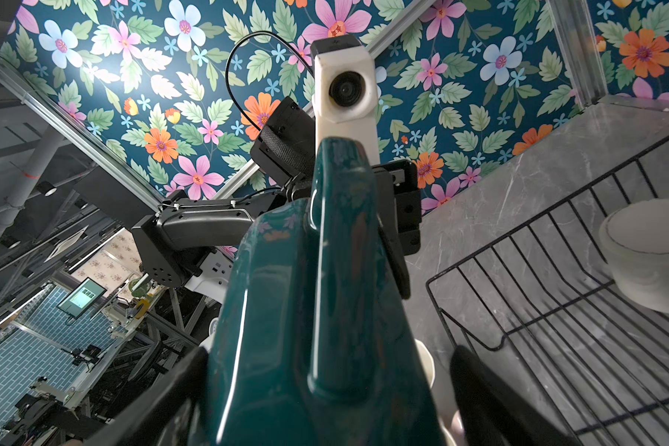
Prompt: Does the dish rack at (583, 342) appear on the left or right relative to the tool tip?
Response: right

